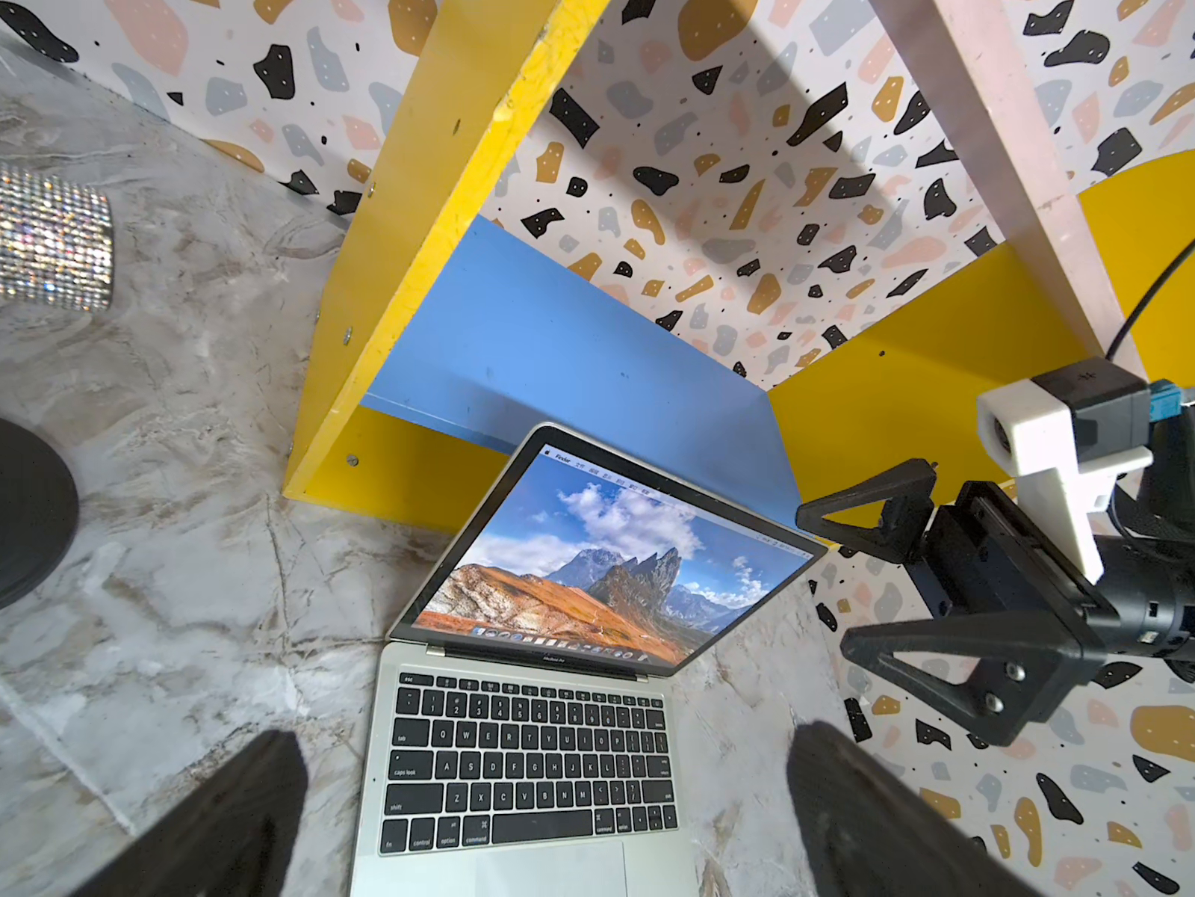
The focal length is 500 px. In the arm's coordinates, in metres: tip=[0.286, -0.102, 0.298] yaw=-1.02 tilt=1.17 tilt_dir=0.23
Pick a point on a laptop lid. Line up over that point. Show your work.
Laptop lid: at (600, 571)
Spot straight below the gripper: (245, 806)
Offset right in the image ≈ 0.160 m
Offset up in the image ≈ 0.128 m
Image right, in the arm's axes = (cos(yaw), sin(yaw)) = (cos(-1.02), sin(-1.02)) = (0.523, -0.852)
Image up, in the arm's axes = (-sin(yaw), cos(yaw)) = (0.852, 0.523)
Move = offset right × image right + offset up × image up = 0.160 × (0.523, -0.852) + 0.128 × (0.852, 0.523) = (0.193, -0.069) m
Target = tip + move = (0.286, -0.102) + (0.193, -0.069) = (0.479, -0.171) m
Length of the move = √(0.193² + (-0.069)²) = 0.205 m
Lined up to begin with (within 0.02 m)? 0.205 ≥ 0.02, so no
